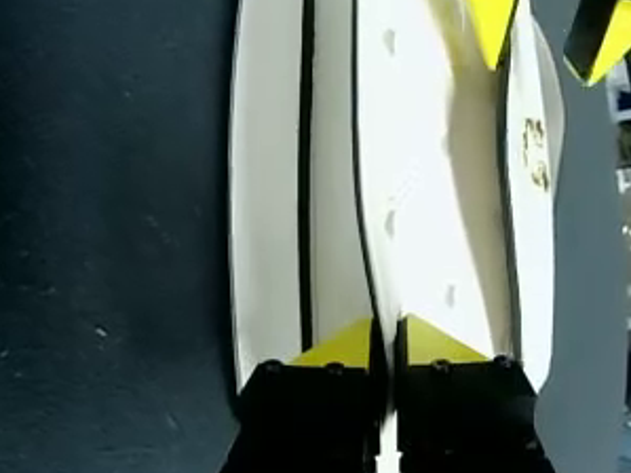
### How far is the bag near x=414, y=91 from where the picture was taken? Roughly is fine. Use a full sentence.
Measured from the camera, the bag near x=414, y=91 is 12 centimeters away.

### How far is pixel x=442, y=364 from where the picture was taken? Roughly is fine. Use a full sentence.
Measured from the camera, pixel x=442, y=364 is 9 centimeters away.

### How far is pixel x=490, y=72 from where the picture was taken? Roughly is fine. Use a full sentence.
Measured from the camera, pixel x=490, y=72 is 14 centimeters away.

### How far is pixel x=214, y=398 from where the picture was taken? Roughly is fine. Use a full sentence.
Measured from the camera, pixel x=214, y=398 is 14 centimeters away.

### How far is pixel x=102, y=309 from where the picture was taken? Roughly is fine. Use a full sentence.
Measured from the camera, pixel x=102, y=309 is 12 centimeters away.

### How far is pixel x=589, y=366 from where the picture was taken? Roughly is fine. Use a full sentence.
Measured from the camera, pixel x=589, y=366 is 35 centimeters away.

